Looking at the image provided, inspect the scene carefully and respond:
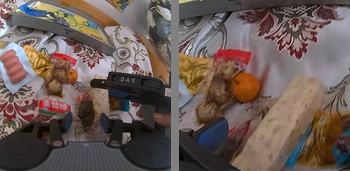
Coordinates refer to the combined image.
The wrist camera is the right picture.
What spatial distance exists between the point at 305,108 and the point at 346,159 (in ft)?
0.201

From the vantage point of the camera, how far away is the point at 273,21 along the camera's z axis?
25.8cm

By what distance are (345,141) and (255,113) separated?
0.109 metres

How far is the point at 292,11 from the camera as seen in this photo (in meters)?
0.253

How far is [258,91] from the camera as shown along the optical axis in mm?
239

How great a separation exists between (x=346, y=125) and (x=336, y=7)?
164mm

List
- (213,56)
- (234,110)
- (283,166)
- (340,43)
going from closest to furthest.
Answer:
(283,166), (340,43), (234,110), (213,56)

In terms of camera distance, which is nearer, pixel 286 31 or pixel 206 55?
pixel 286 31

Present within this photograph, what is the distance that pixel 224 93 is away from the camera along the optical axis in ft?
0.760

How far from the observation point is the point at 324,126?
0.182 meters

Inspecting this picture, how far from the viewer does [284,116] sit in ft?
0.584

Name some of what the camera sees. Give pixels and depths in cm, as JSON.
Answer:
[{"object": "blue-yellow packet", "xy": [330, 134], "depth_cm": 16.7}, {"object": "grey tray", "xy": [262, 0], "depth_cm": 25.9}, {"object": "pale rice bar", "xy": [286, 122], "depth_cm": 17.3}]

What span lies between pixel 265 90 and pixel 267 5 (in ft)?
0.406

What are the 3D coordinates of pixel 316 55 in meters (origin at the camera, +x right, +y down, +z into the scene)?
(0.062, -0.036, 0.228)

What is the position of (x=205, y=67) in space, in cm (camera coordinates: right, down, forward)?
(-8.3, -2.4, 26.5)

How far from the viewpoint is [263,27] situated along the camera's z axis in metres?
0.265

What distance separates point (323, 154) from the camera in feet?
0.526

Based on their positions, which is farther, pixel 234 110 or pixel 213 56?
pixel 213 56
